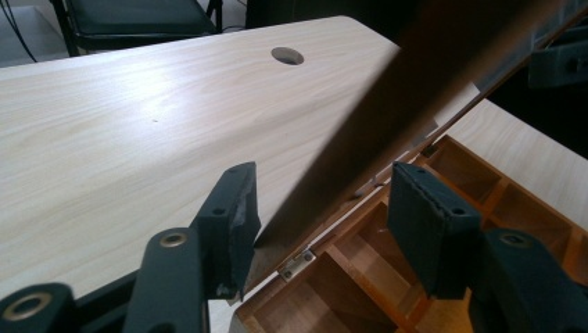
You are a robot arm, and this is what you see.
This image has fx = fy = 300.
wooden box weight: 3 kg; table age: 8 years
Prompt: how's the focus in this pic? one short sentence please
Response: it's mostly clear, but the upper part of the brown wooden piece close to the camera is blurry.

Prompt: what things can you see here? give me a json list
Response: ["light wood-grain table", "wooden box with compartments", "raised box lid", "metal hinge", "dark chair", "black gripper fingers", "round hole in the table", "cables"]

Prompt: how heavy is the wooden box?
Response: 3 kg

Prompt: Which has the larger depth value, the surface at column 25, row 82 or the surface at column 154, row 53? Use a full sentence.
Response: Ranking the surface at column 25, row 82 and the surface at column 154, row 53 by depth, the farther comes out as the surface at column 154, row 53.

Prompt: Depth of the hinge seen at column 298, row 262 from the viewer? No need to be exact. Use a full sentence.
Response: The range from the camera to the hinge seen at column 298, row 262 is 171 mm.

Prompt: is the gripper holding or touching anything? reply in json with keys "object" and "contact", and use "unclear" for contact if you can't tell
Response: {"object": "raised lid of the wooden box", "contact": "unclear"}

